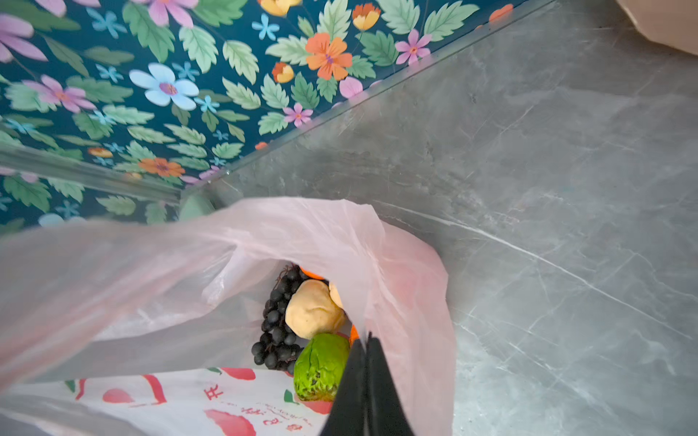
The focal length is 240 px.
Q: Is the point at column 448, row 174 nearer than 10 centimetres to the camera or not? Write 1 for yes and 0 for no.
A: 0
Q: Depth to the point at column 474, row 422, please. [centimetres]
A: 27.5 centimetres
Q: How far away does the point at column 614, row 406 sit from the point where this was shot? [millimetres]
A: 229 millimetres
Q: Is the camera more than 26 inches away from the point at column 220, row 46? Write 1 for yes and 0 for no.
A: 0
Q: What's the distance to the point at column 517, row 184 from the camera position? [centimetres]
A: 30.2 centimetres
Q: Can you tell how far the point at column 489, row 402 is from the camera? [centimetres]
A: 27.3 centimetres
